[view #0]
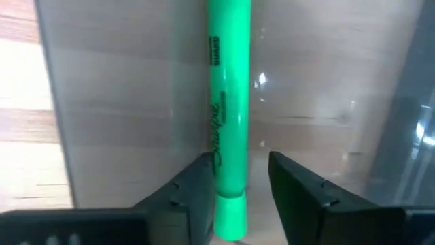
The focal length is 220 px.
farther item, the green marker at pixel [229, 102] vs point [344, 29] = point [344, 29]
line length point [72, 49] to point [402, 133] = 20.4 cm
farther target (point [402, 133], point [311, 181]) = point [402, 133]
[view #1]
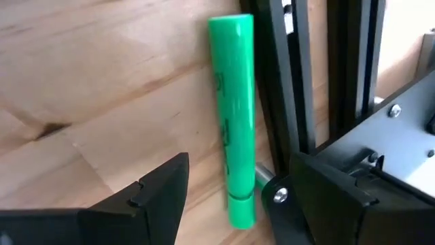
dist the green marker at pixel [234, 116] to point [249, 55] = 2.8 cm
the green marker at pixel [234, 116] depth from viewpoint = 10.3 cm
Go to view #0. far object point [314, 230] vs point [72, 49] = point [72, 49]
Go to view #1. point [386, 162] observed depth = 18.6 cm
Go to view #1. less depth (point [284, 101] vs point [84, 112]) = point [84, 112]
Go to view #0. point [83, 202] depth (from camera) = 10.9 cm
